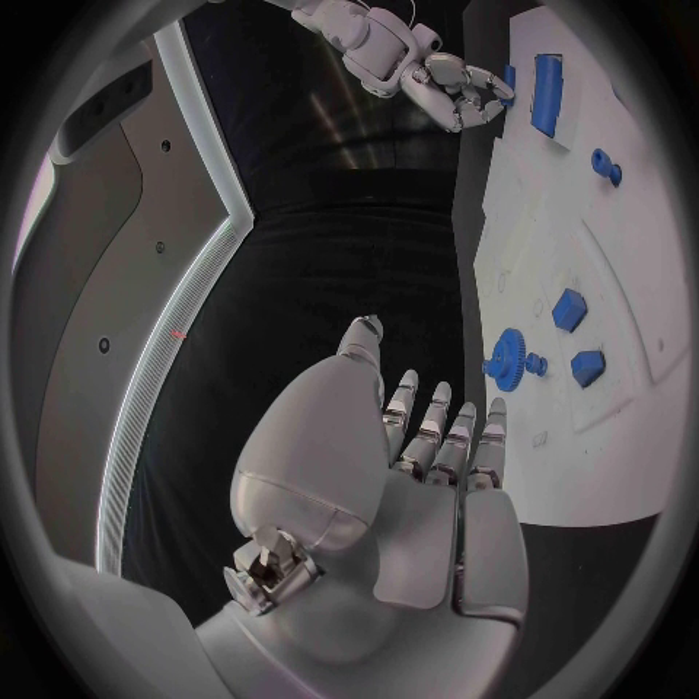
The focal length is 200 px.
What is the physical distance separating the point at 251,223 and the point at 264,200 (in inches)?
8.20

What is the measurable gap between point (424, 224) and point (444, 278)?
33.3 cm

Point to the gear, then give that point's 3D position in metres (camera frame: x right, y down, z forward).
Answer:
(507,357), at (0.159, 0.006, 0.160)

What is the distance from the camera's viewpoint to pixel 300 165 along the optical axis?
1.08 metres

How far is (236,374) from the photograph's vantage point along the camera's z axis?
0.88 metres

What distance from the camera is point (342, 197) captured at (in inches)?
46.48

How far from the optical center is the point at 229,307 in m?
1.11

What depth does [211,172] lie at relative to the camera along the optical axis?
1.02m

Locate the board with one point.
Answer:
[583,219]

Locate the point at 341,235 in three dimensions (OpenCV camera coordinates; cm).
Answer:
(-5.1, -53.2, 106.6)

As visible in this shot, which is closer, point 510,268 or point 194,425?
point 510,268

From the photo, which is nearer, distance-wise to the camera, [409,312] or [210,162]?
[409,312]

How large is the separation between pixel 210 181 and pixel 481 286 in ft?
5.77

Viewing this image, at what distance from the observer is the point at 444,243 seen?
84.8cm

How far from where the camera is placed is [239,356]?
0.92m

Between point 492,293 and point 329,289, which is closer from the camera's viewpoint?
point 492,293

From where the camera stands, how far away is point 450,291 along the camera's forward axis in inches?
29.25

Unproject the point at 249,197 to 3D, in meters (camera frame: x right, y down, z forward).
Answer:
(-0.882, -1.071, 1.395)

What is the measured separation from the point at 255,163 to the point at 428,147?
1217mm
